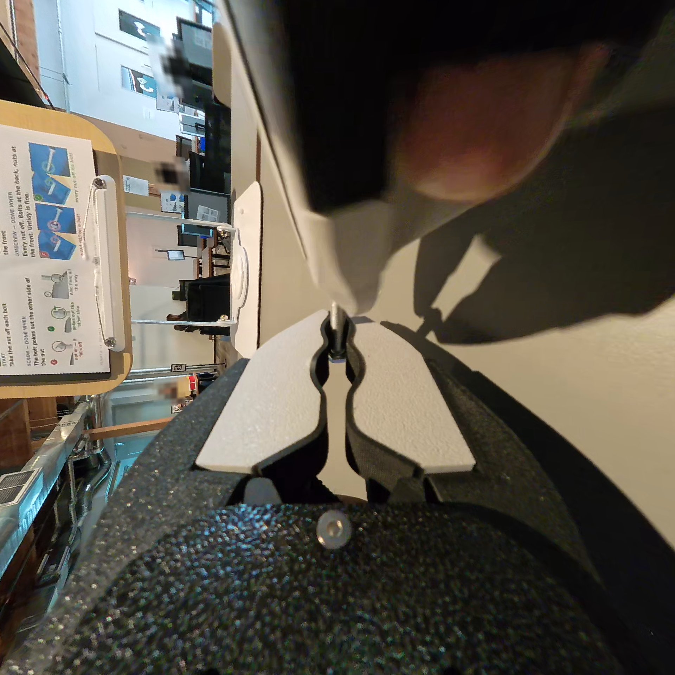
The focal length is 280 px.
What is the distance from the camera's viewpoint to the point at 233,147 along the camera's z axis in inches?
17.85

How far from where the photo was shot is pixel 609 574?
0.075 metres

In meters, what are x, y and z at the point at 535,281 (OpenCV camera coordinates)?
(0.062, -0.018, 0.089)

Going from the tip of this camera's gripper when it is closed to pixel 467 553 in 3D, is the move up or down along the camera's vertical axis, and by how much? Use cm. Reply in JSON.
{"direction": "down", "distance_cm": 4.6}

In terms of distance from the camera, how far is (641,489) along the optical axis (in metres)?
0.070

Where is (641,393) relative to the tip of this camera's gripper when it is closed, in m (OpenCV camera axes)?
(0.075, 0.023, -0.074)

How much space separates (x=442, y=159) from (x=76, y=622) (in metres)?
0.088

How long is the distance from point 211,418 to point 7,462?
6.610 meters

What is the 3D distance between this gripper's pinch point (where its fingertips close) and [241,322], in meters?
0.308

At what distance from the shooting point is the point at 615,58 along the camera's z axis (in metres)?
0.072

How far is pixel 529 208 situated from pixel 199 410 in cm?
11.7

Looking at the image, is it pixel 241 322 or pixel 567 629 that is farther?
pixel 241 322

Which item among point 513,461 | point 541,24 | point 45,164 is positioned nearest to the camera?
point 541,24

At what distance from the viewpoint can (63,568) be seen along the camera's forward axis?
4611 mm

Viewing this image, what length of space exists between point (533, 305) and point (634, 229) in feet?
0.092

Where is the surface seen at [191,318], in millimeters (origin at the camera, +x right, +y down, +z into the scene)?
(-1611, -212, 3131)

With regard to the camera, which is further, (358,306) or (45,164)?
(45,164)

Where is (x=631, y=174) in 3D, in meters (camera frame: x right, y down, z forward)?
(0.073, -0.041, 0.071)

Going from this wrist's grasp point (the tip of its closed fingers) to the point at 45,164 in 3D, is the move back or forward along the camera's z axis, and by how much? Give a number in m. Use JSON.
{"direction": "forward", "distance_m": 0.181}

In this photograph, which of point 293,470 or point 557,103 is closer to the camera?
point 557,103

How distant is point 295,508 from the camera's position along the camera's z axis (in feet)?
0.175

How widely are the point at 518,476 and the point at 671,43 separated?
0.342 feet

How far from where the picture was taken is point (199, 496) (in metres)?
0.058

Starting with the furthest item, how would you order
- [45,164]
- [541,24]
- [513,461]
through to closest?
[45,164] → [513,461] → [541,24]

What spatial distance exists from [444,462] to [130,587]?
2.41 inches

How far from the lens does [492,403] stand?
102mm

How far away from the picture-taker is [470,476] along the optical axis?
2.48 inches
